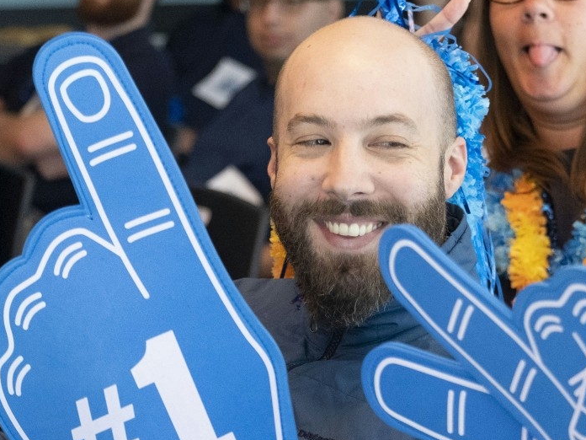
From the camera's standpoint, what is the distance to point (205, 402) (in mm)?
1232

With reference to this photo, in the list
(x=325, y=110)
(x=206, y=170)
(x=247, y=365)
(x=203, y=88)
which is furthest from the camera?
(x=203, y=88)

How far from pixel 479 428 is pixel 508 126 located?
1.39 meters

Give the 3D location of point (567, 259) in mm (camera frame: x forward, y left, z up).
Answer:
(2230, -461, -65)

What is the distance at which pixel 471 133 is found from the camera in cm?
179

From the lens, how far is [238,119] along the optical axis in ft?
13.6

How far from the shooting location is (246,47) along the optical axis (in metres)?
5.16

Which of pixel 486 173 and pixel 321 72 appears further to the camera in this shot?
pixel 486 173

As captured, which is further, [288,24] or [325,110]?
[288,24]

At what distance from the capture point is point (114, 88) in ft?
4.13

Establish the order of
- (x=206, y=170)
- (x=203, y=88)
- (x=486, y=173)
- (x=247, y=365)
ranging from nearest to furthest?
(x=247, y=365)
(x=486, y=173)
(x=206, y=170)
(x=203, y=88)

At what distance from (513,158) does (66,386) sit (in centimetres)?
132

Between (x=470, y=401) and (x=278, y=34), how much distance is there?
10.4 ft

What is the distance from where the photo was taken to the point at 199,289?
1.25m

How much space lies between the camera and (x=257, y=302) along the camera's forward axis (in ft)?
5.79

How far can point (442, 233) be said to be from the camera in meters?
1.59

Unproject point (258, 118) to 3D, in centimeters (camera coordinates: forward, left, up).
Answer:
(409, 10, 30)

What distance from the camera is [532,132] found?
2453 mm

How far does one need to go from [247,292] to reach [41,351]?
56cm

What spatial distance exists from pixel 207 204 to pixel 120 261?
157 centimetres

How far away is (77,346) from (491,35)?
1432 millimetres

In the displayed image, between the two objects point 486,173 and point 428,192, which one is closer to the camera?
point 428,192

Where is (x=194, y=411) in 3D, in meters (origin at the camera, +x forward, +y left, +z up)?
(1.23, 0.09, -0.17)
